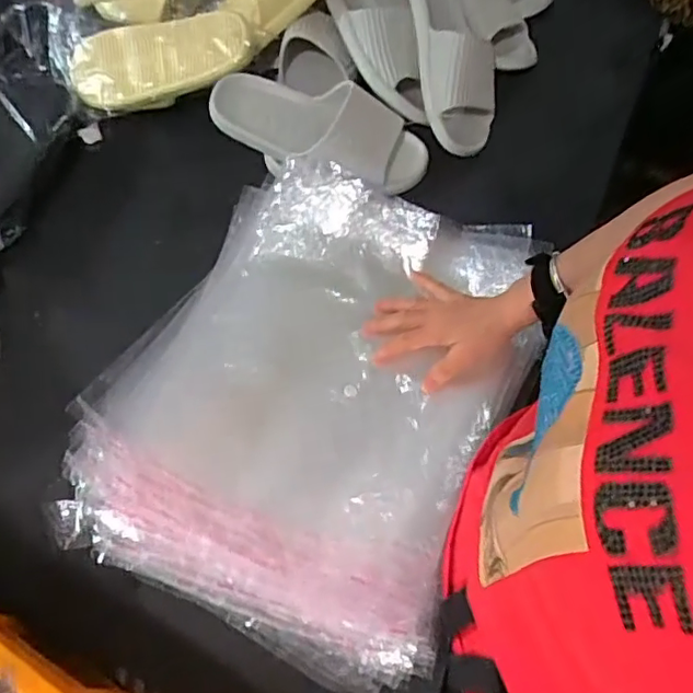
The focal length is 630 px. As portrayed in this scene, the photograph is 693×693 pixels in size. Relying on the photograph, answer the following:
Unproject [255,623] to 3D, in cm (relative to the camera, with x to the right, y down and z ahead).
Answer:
(-7.8, 23.8, 54.5)

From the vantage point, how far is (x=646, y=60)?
892mm

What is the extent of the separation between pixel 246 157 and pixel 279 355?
278 millimetres

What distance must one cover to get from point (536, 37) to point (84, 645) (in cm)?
92.0

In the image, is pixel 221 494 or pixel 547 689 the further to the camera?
pixel 221 494

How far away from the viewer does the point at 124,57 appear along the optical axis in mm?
800

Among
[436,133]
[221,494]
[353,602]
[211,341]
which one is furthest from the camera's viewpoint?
[436,133]

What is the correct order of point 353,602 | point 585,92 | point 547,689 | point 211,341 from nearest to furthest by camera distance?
point 547,689 → point 353,602 → point 211,341 → point 585,92

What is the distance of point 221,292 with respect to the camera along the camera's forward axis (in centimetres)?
65.5

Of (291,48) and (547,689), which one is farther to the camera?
(291,48)

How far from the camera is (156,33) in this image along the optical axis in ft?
2.574

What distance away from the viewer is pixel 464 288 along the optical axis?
2.213 feet

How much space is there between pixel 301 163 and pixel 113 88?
322mm

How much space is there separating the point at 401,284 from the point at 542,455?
0.453 m

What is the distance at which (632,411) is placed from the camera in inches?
9.03

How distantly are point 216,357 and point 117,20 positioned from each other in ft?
1.769

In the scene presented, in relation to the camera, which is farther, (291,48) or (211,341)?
(291,48)

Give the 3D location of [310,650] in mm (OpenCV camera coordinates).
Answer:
(-30, 255, 532)

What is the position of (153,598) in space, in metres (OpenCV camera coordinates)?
(-0.172, 0.225, 0.567)

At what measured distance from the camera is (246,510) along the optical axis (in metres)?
0.558

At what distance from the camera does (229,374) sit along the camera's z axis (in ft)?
2.031

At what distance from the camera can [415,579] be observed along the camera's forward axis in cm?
47.4

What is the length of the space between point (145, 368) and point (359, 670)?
32.9 cm
